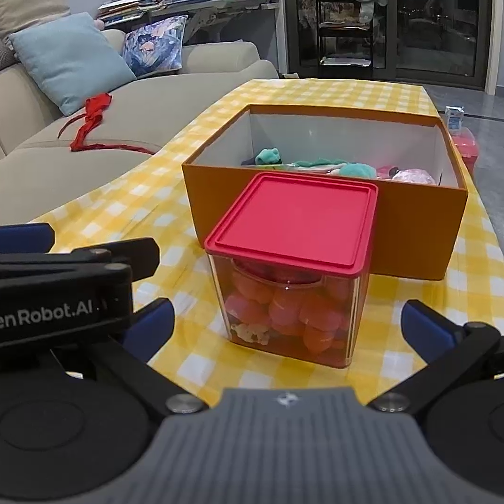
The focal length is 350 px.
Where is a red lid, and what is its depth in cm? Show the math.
Pixel: (314, 222)
Edges: (230, 207), (371, 232)
Size in pixels = sqrt((371 - 230)^2 + (232 - 207)^2) = 143 px
Real size: about 11.2 cm
Depth = focal length * real size / size in pixels = 350 * 11.2 / 143 = 27.4 cm
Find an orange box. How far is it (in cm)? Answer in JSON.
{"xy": [418, 218], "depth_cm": 31.2}
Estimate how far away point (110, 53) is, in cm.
115.8
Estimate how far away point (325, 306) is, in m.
0.24
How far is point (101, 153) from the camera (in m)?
0.69
